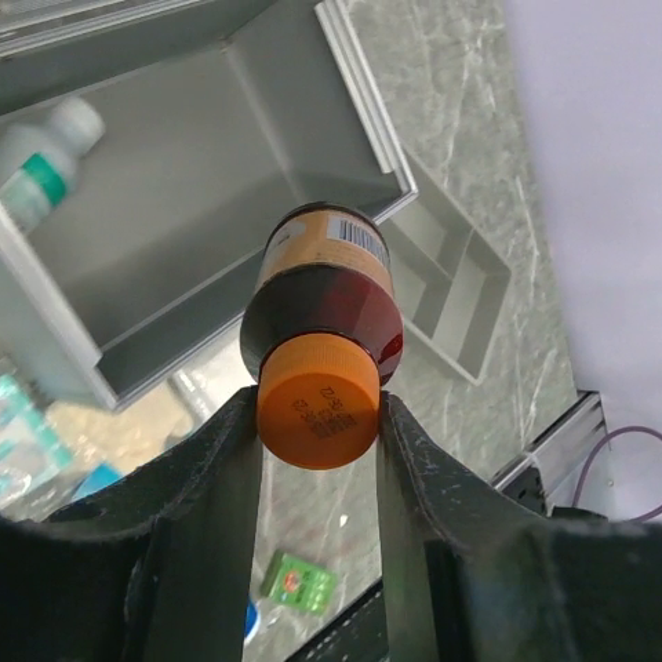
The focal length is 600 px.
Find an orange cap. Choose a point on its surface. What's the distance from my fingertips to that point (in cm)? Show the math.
Where the fingertips would meet: pixel (322, 404), depth ≈ 14.9 cm
Orange cap: pixel (317, 403), depth ≈ 13.1 cm
Forward = object depth − fingertip depth = 13.1 − 14.9 = -1.8 cm
Right of the fingertips ≈ 0.0 cm
Down from the fingertips ≈ -0.2 cm
Distance = √(forward² + right² + down²) = √((-1.8)² + 0.0² + (-0.2)²) = 1.8 cm
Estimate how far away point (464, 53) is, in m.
0.650
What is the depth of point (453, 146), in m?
0.633
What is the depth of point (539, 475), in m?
0.728
